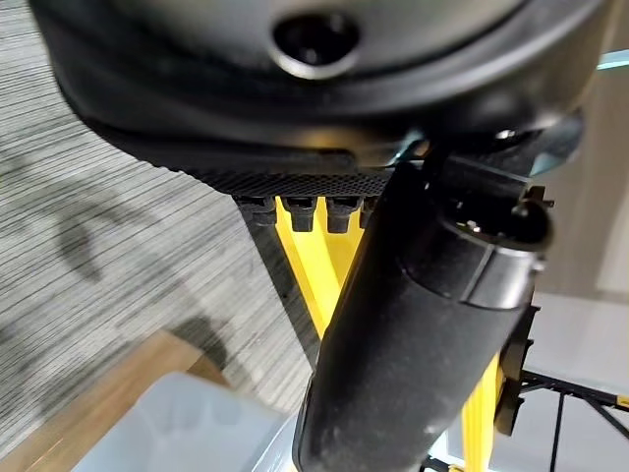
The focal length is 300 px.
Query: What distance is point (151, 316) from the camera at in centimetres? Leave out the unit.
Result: 64.7
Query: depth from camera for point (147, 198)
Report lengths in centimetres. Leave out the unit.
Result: 61.2
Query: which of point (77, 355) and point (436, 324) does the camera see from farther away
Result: point (77, 355)
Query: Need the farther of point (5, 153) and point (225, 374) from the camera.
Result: point (225, 374)
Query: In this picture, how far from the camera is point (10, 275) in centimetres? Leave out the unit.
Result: 46.4
